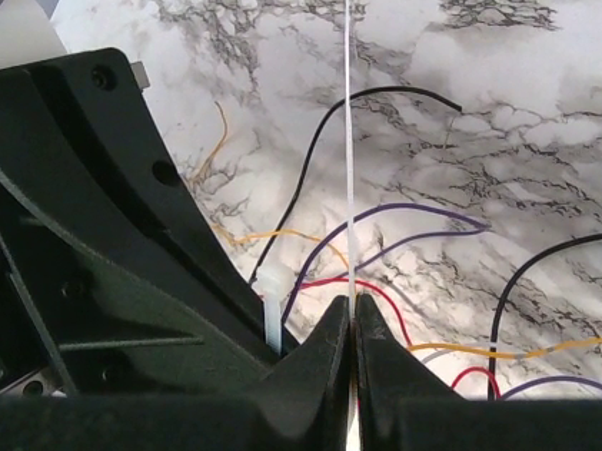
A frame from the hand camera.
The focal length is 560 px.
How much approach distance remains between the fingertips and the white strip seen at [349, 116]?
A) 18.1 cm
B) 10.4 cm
A
